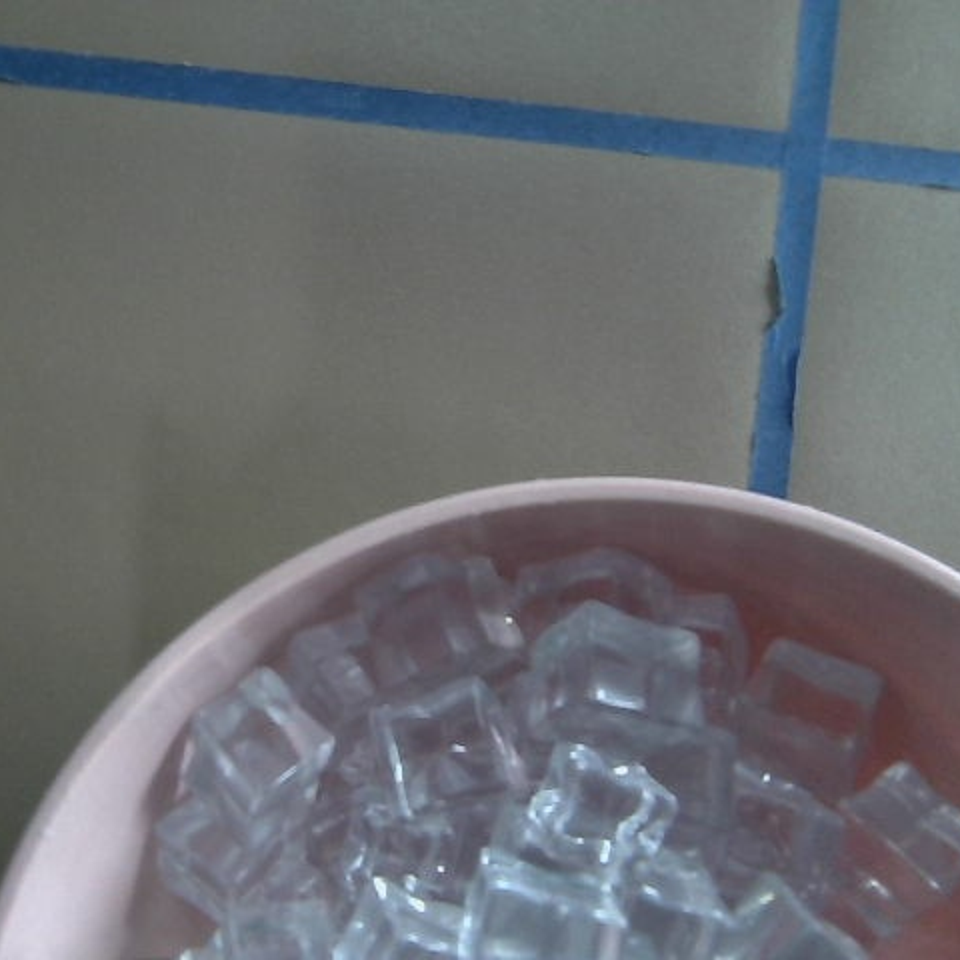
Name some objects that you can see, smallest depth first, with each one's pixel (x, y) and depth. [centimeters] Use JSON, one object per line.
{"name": "clear plastic cube", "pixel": [517, 909], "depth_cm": 16.1}
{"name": "clear plastic cube", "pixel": [677, 911], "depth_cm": 16.9}
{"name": "clear plastic cube", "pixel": [589, 813], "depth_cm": 17.2}
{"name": "clear plastic cube", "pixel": [599, 653], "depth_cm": 17.5}
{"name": "clear plastic cube", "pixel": [259, 759], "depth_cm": 18.0}
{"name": "clear plastic cube", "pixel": [695, 765], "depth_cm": 18.0}
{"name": "clear plastic cube", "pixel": [429, 615], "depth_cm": 18.1}
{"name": "clear plastic cube", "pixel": [435, 855], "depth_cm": 18.1}
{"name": "clear plastic cube", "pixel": [453, 743], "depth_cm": 18.2}
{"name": "clear plastic cube", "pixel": [779, 829], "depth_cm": 18.4}
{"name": "clear plastic cube", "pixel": [331, 665], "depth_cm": 18.4}
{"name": "clear plastic cube", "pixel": [201, 859], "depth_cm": 18.5}
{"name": "clear plastic cube", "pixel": [545, 593], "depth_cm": 18.7}
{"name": "clear plastic cube", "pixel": [805, 715], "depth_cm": 18.7}
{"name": "clear plastic cube", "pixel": [723, 665], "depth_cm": 19.0}

